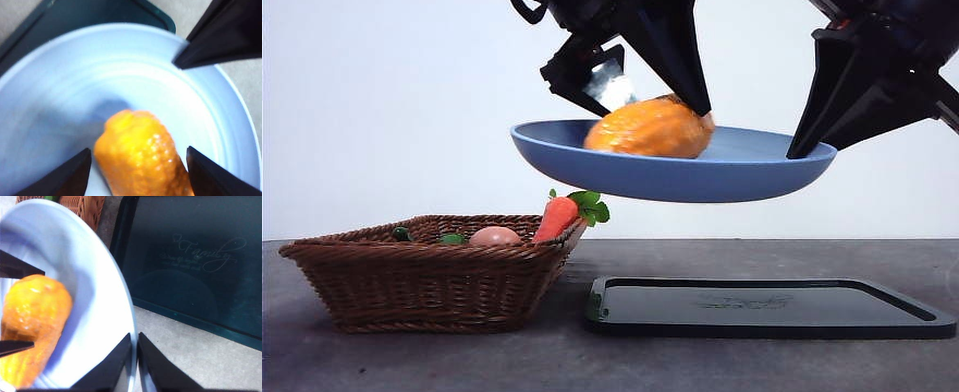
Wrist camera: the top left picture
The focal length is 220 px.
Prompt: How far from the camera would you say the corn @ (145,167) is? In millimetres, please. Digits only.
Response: 109

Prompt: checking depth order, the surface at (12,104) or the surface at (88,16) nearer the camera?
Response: surface at (12,104)

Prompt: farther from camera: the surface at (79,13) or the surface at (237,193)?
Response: surface at (79,13)

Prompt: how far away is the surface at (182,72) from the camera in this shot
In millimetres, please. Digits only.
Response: 181

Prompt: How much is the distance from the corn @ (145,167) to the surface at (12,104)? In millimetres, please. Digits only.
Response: 85

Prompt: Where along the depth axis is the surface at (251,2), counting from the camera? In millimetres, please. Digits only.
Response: 116

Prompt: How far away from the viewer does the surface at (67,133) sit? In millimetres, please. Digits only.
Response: 175

